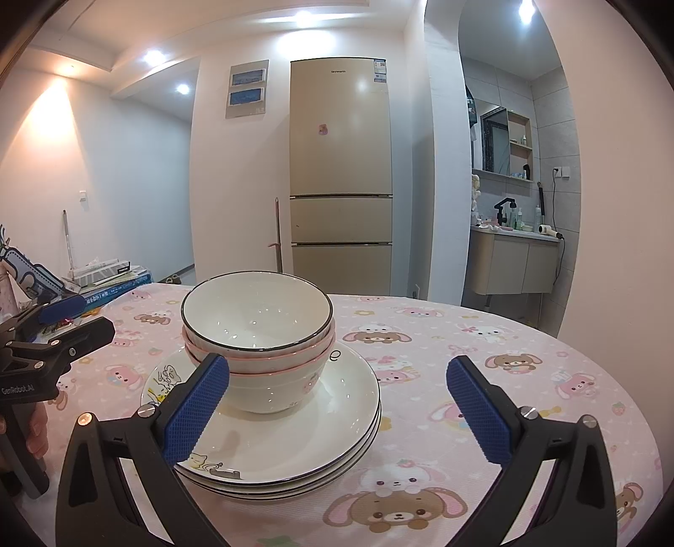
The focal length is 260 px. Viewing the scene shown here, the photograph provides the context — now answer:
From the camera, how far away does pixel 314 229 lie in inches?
51.43

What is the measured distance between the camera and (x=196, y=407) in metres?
0.07

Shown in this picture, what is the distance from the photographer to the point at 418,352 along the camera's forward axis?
33.3 centimetres

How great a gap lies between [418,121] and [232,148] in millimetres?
1331

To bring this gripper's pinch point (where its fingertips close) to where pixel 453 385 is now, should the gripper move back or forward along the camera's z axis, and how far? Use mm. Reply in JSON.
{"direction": "back", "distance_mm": 33}

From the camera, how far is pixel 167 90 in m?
1.85

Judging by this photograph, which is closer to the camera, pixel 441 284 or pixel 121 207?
pixel 441 284

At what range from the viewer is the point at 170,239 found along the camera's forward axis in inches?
119.34

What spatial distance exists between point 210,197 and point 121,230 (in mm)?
1502

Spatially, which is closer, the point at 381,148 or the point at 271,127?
the point at 381,148

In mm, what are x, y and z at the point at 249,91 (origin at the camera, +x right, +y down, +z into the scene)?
(-655, -1440, 1495)

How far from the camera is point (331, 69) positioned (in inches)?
41.06

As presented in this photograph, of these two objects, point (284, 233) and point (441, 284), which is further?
point (284, 233)

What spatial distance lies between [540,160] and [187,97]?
3.84m

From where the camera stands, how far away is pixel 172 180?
2.88 metres

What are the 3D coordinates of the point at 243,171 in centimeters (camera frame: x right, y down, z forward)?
(-67.1, -80.1, 167.9)

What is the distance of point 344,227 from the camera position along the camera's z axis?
1298 millimetres

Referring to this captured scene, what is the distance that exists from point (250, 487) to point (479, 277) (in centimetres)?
167.4

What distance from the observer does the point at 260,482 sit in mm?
104

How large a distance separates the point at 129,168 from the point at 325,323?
333.5cm

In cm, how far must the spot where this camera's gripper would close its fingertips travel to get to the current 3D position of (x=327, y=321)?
5.2

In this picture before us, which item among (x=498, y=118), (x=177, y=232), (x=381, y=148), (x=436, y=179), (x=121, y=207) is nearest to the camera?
(x=381, y=148)

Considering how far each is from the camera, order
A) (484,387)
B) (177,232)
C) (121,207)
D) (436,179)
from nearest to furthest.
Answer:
1. (484,387)
2. (436,179)
3. (121,207)
4. (177,232)

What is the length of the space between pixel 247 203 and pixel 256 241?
28.7cm

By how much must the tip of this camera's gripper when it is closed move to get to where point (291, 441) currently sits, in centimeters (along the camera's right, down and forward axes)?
(-3.7, 9.4, 5.0)

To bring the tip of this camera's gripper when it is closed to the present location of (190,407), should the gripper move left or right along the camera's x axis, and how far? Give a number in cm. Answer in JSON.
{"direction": "left", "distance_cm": 5.0}

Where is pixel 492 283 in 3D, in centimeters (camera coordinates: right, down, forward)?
(100.3, 1.5, 143.8)
